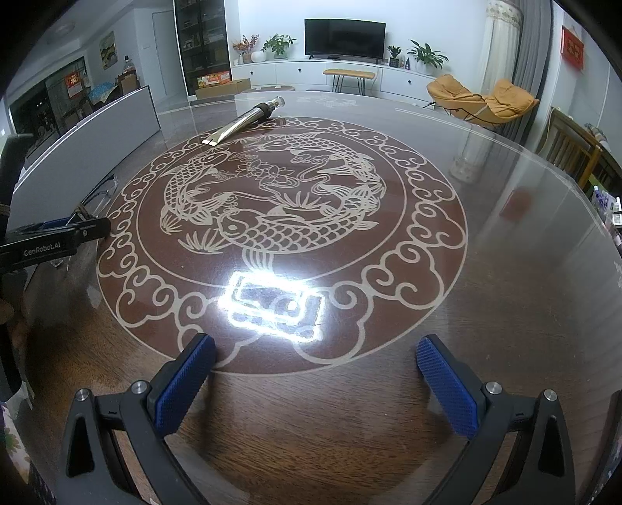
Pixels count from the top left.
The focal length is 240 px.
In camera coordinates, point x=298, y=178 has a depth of 207 mm.
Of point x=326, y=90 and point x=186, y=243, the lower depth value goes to point x=186, y=243.
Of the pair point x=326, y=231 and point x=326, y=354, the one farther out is point x=326, y=231.
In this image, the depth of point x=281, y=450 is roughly 89 mm.
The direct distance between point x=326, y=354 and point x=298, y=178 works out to 154 mm.
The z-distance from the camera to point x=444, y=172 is 226 mm.
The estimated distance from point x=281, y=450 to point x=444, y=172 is 287 mm.
